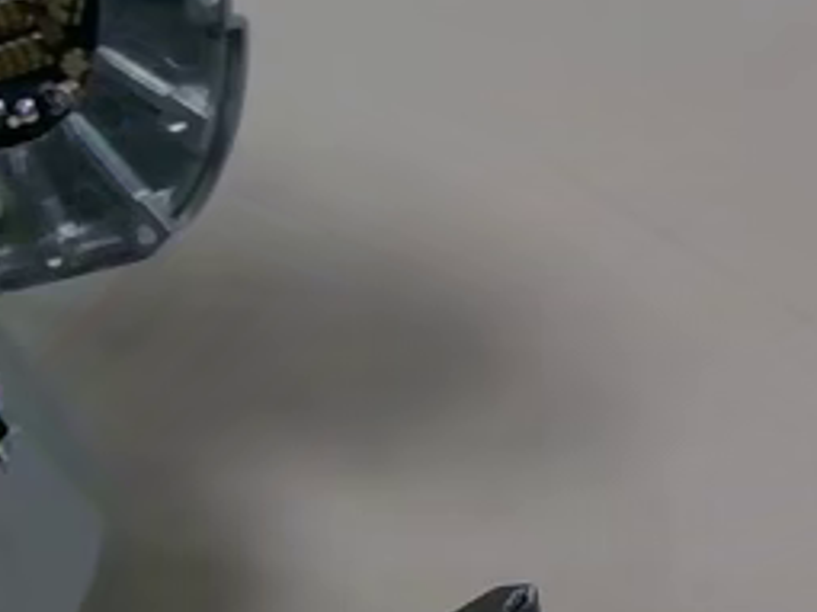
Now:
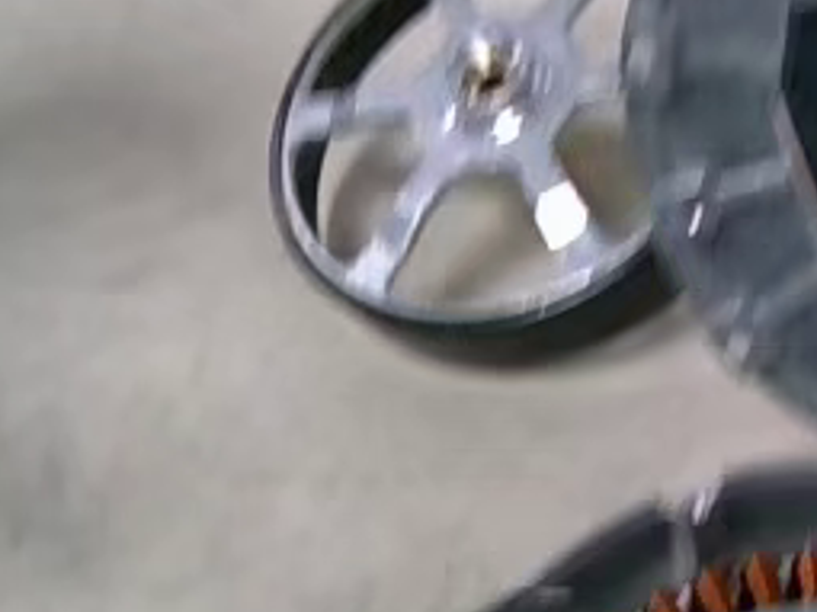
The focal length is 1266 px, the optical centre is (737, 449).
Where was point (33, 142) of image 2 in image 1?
out of view
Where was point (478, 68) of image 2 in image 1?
out of view
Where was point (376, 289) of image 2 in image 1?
out of view
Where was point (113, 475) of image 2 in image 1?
out of view
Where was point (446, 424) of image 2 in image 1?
out of view
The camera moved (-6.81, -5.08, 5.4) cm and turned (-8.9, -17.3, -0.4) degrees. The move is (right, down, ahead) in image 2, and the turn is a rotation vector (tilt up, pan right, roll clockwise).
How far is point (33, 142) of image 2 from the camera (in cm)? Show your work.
In image 1: out of view, so can't triangulate
Estimated depth: about 21.7 cm
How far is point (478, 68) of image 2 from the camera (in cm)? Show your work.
In image 1: out of view, so can't triangulate
Estimated depth: about 18.3 cm
